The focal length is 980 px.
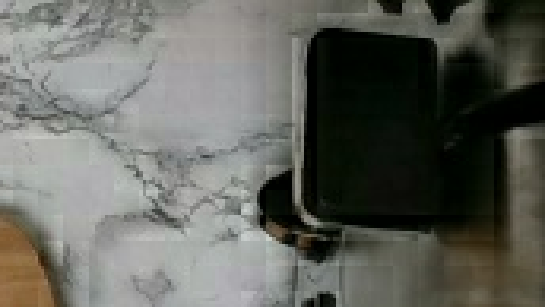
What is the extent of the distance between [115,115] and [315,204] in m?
0.150

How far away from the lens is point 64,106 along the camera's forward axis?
12.50 inches

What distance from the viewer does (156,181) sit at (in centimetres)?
31.8

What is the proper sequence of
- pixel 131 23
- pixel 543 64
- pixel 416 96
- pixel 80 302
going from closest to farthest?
1. pixel 543 64
2. pixel 416 96
3. pixel 80 302
4. pixel 131 23

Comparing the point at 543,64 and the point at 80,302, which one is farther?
the point at 80,302

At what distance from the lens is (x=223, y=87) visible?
331mm

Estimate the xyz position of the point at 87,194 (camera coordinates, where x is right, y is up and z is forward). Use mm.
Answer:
(-60, -13, 312)

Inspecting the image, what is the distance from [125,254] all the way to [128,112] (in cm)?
4.7

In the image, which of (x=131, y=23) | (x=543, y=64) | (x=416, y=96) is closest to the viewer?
(x=543, y=64)

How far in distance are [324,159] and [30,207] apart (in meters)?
0.149

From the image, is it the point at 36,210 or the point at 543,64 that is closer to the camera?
the point at 543,64

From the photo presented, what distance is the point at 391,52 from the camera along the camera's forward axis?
194 millimetres

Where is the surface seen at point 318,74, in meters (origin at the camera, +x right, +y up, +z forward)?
(0.009, 0.015, 0.191)

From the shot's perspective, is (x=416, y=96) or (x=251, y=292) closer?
(x=416, y=96)

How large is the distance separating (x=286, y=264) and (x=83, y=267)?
66 mm

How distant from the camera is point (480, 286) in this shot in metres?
0.176

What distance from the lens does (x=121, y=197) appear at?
314 millimetres

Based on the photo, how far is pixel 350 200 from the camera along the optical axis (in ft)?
0.608

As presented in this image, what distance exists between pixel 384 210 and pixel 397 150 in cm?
1.2

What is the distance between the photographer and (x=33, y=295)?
0.282 m

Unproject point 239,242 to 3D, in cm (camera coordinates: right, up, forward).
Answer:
(-1.1, -2.9, 31.9)

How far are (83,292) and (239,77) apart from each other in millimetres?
89

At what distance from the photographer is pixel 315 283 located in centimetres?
27.1
